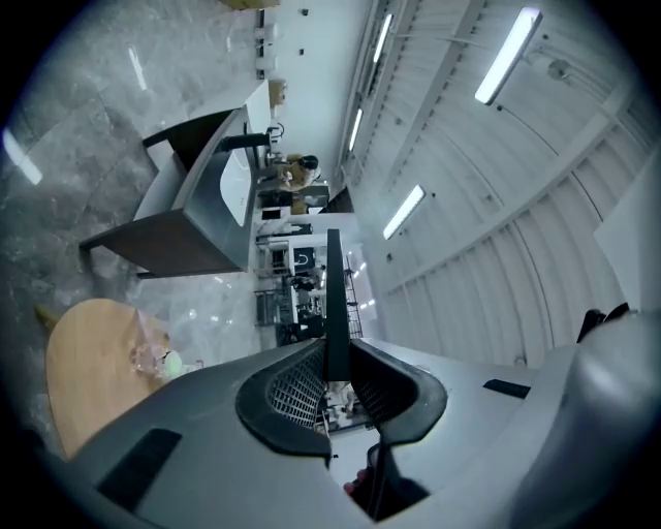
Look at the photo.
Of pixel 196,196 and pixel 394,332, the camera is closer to pixel 196,196.
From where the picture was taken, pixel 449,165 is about 1.54 m away.
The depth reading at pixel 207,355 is 1.11 m.
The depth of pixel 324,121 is 3.38 m.
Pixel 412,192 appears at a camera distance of 1.94 m.
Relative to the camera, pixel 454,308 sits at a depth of 1.74 m.
